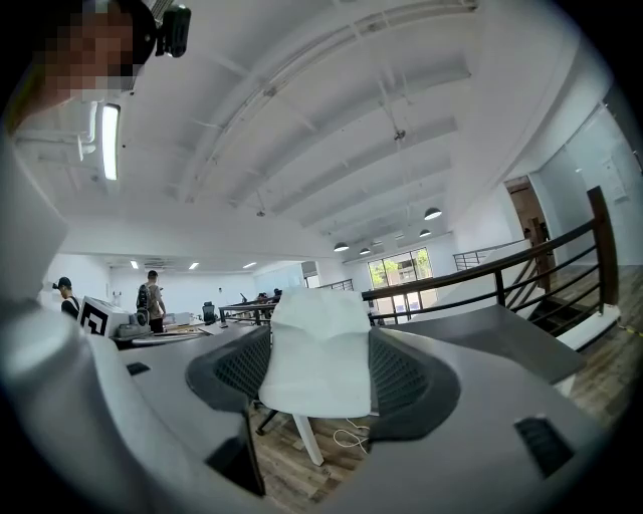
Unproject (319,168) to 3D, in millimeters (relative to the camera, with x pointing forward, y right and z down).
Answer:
(3483, -62, -2177)

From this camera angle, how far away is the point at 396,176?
414.8 cm

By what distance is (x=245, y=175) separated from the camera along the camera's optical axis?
3099 millimetres

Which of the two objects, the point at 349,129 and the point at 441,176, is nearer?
the point at 349,129

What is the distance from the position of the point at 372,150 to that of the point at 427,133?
4.516 ft

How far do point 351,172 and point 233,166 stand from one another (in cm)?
278.5

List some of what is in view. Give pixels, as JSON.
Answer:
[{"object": "tissue", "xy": [319, 351]}]

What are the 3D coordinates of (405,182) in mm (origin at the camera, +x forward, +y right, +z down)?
(4257, 2652, -2354)

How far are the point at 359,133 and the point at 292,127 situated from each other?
4.381ft

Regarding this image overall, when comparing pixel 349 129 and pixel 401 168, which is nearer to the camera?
pixel 349 129

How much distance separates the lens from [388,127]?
2.452m

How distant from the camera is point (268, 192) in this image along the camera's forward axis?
3.962 meters

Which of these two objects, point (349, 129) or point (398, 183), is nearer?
point (349, 129)

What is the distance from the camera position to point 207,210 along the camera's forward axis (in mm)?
3412

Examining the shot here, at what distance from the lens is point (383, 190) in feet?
15.069

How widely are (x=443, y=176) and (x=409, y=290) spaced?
17.292 ft

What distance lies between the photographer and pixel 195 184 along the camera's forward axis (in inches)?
98.84

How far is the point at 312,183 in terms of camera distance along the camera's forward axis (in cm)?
402.7
